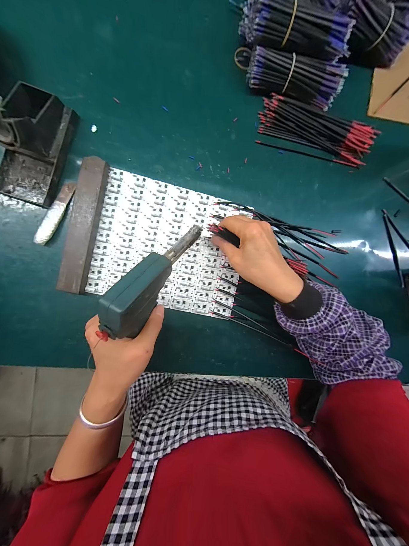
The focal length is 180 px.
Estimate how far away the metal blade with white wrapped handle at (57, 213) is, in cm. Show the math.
Opposite edges: (72, 182), (38, 244)
Physical size ≈ 10.6 cm
Apparent size = sqrt((72 - 38)^2 + (244 - 182)^2) = 71 px
Distance from the camera = focal length * physical size / apparent size = 180 * 10.6 / 71 = 26.9 cm
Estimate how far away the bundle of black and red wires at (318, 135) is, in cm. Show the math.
Opposite edges: (257, 116), (370, 152)
Physical size ≈ 20.8 cm
Apparent size = sqrt((370 - 257)^2 + (152 - 116)^2) = 119 px
Distance from the camera = focal length * physical size / apparent size = 180 * 20.8 / 119 = 31.5 cm
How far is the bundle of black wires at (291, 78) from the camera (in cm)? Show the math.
Opposite edges: (247, 67), (341, 90)
Physical size ≈ 15.6 cm
Apparent size = sqrt((341 - 247)^2 + (90 - 67)^2) = 97 px
Distance from the camera = focal length * physical size / apparent size = 180 * 15.6 / 97 = 28.9 cm
